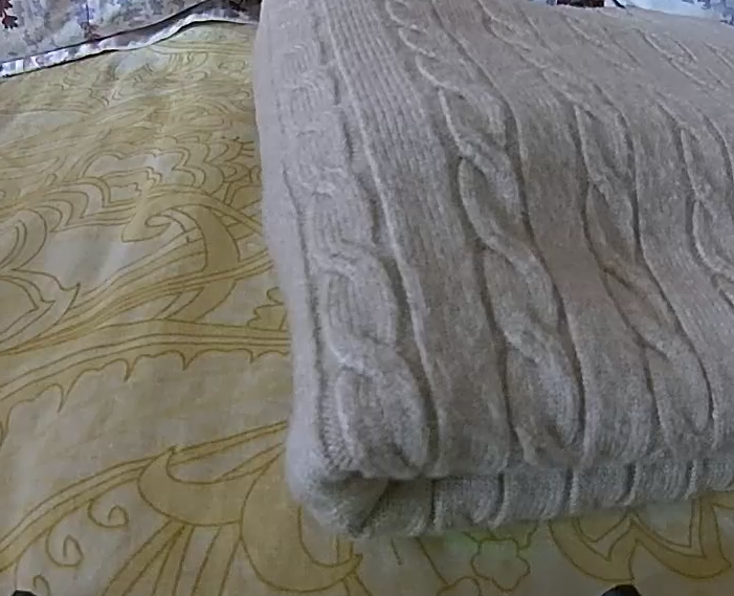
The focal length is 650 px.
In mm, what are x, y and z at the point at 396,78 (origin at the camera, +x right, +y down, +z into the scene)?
(6, -46, 130)

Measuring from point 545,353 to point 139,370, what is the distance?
92 millimetres

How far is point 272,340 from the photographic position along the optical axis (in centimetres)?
15.2

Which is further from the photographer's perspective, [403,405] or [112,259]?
[112,259]

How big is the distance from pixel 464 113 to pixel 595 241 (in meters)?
0.035

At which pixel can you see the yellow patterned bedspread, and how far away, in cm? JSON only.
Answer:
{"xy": [75, 389], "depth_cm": 13.8}

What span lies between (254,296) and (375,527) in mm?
74

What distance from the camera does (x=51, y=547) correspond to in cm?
10.8

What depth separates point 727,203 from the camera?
128mm

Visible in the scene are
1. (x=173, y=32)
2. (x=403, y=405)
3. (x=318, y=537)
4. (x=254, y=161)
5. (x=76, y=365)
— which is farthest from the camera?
(x=173, y=32)

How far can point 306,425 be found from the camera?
0.305ft

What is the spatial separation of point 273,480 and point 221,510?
0.012 m

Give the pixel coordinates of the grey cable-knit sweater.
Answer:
[624,240]

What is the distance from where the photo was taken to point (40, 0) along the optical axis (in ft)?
0.825

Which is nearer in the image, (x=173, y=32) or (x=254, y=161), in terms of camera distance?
(x=254, y=161)

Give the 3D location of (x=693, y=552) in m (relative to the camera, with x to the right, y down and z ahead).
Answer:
(0.070, 0.050, 0.115)

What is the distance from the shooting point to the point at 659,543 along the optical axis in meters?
0.117

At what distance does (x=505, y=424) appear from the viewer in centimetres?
9.6

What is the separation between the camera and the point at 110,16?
269 millimetres
